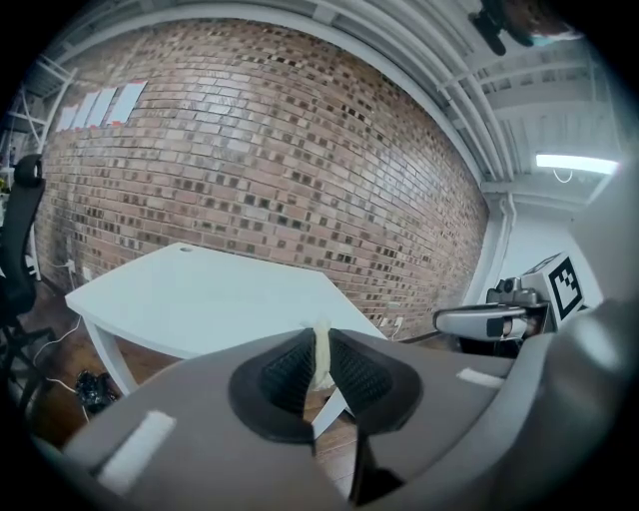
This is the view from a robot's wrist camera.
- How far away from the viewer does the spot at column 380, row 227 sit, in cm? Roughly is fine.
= 97
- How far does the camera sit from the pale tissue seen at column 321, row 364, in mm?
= 102
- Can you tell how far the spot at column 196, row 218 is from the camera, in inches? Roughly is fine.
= 24
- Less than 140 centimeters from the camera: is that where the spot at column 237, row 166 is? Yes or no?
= Yes
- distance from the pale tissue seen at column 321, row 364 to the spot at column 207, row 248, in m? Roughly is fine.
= 0.80
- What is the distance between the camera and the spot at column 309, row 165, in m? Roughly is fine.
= 0.73
